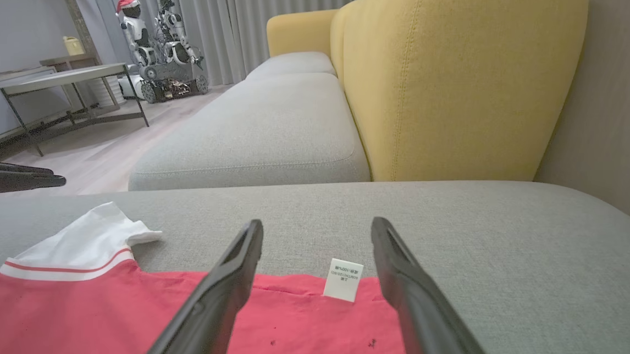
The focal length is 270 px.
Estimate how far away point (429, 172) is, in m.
0.511
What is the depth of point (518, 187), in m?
0.388
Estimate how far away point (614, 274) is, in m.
0.232
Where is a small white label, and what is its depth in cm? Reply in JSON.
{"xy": [344, 279], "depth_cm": 21.8}
